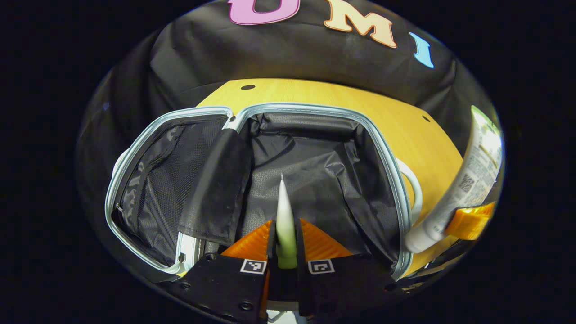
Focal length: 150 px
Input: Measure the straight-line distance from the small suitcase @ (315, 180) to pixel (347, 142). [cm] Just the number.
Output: 11.3
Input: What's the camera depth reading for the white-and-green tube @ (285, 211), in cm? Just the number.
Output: 12.7
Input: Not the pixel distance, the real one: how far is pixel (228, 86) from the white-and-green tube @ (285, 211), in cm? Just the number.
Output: 61.5
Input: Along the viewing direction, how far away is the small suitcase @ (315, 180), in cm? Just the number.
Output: 20.4
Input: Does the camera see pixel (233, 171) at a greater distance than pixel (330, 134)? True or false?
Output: False.
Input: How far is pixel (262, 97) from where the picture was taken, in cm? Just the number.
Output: 41.6
